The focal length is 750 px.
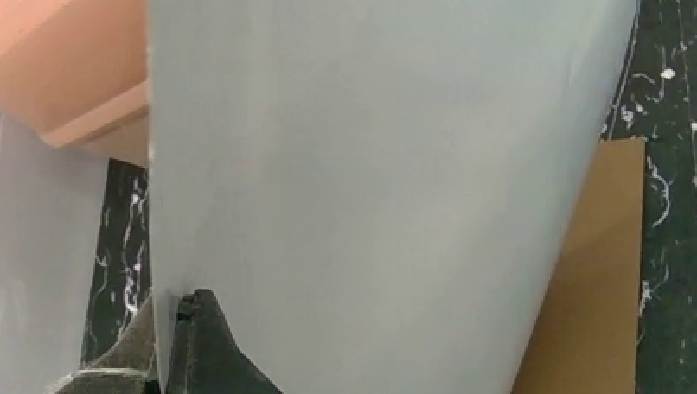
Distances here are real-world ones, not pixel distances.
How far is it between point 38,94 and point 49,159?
0.17 m

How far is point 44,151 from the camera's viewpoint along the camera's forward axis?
690mm

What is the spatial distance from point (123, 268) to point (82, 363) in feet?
0.32

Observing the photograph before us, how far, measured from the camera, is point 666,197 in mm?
434

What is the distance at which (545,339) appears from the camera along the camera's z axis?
0.44 metres

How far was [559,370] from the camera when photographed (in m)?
0.43

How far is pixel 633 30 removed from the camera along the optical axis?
474mm

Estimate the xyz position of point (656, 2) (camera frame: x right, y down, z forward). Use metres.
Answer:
(0.174, -0.112, 0.472)

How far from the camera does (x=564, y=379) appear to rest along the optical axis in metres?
0.43

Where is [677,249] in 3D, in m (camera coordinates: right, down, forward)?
(0.167, 0.028, 0.422)

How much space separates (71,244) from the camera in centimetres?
70.0

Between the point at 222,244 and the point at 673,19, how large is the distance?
0.39m

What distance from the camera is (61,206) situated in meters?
0.70

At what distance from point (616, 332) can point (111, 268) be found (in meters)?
0.44

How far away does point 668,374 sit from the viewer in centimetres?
40.5

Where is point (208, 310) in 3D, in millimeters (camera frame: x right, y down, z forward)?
(-24, 20, 128)

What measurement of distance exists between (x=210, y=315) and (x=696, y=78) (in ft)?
1.29

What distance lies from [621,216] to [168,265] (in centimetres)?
35.8
